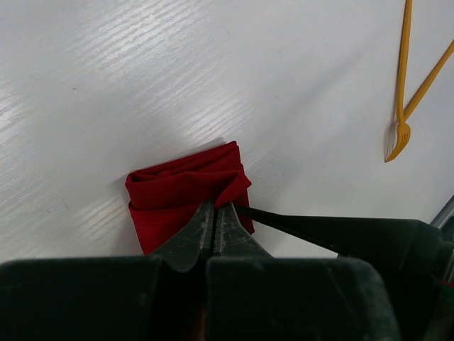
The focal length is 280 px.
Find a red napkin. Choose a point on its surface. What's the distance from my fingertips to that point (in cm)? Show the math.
Where the fingertips would meet: at (218, 204), depth ≈ 14.9 cm
Red napkin: at (167, 192), depth ≈ 15.8 cm
Forward = object depth − fingertip depth = 15.8 − 14.9 = 0.9 cm
Right of the fingertips ≈ -2.9 cm
Down from the fingertips ≈ -0.6 cm
Total distance = √(forward² + right² + down²) = √(0.9² + (-2.9)² + (-0.6)²) = 3.1 cm
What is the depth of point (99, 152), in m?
0.159
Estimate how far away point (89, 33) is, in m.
0.141
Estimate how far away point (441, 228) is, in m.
0.487
